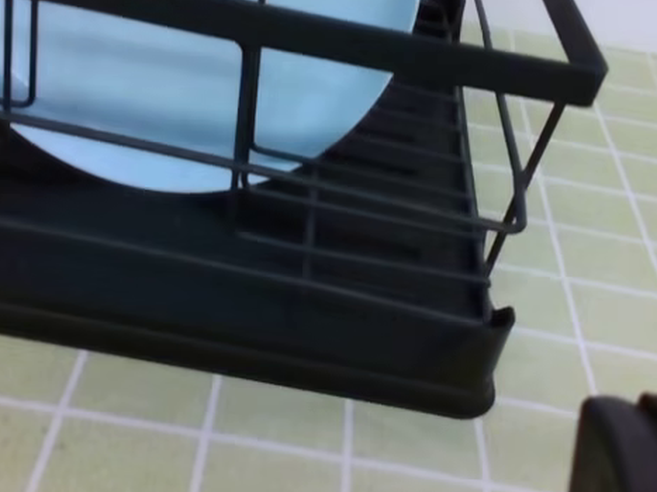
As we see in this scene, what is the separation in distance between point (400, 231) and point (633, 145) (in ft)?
0.640

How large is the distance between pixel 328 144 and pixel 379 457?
13.1 centimetres

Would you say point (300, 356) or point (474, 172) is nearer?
point (300, 356)

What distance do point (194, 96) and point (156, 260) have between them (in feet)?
0.266

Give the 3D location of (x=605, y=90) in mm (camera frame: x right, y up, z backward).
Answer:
(174, 98, -549)

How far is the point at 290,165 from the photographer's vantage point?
0.361 m

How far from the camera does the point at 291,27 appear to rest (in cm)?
23.0

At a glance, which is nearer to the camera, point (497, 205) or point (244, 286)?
point (244, 286)

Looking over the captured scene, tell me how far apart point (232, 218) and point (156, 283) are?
0.054 metres

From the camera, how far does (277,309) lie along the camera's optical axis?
12.27 inches

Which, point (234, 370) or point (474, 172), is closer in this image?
point (234, 370)

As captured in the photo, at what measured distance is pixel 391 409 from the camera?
0.315 metres

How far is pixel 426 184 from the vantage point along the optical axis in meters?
0.409

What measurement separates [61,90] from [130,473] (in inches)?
6.40

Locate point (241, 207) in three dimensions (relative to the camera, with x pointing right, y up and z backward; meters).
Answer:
(-0.038, 0.017, -0.370)

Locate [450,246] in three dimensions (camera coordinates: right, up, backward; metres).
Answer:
(0.054, 0.000, -0.378)

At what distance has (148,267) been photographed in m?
0.314

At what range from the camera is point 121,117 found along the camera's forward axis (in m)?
0.354

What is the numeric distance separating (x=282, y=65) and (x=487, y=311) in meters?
0.131

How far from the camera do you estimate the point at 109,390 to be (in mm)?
292

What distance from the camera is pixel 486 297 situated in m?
0.342
